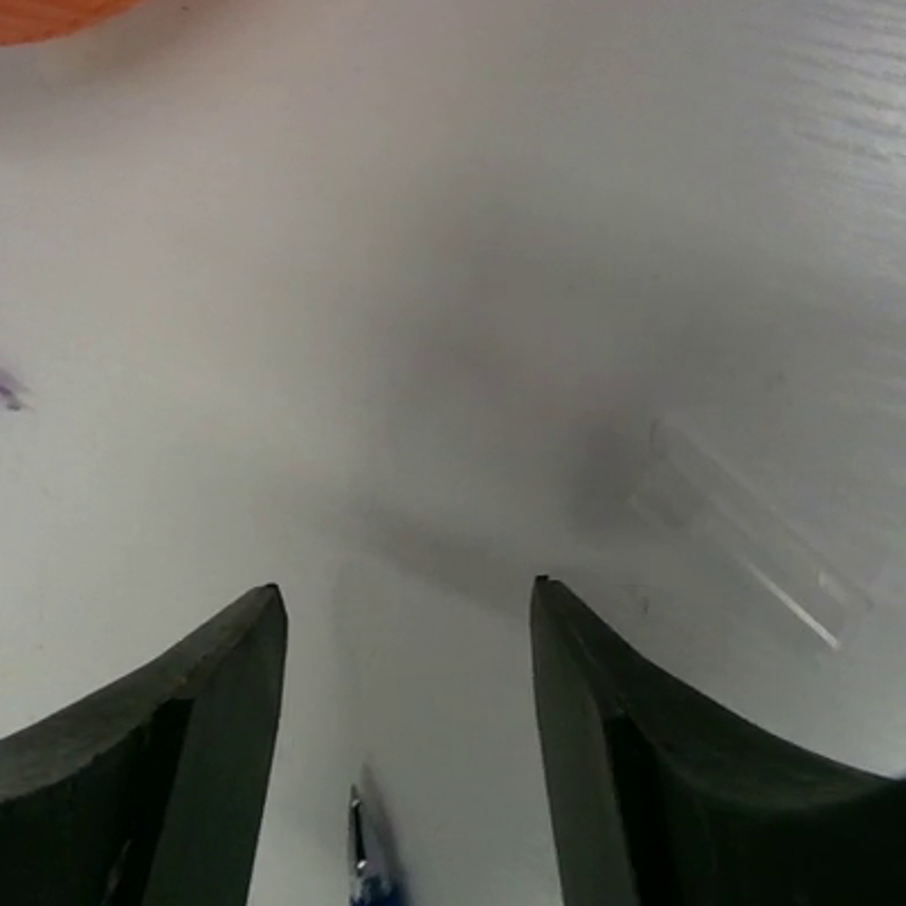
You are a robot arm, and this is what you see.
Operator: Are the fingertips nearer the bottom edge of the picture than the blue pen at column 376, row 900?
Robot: no
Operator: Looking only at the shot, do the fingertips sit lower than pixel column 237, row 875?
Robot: no
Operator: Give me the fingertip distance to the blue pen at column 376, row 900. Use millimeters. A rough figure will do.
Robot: 80
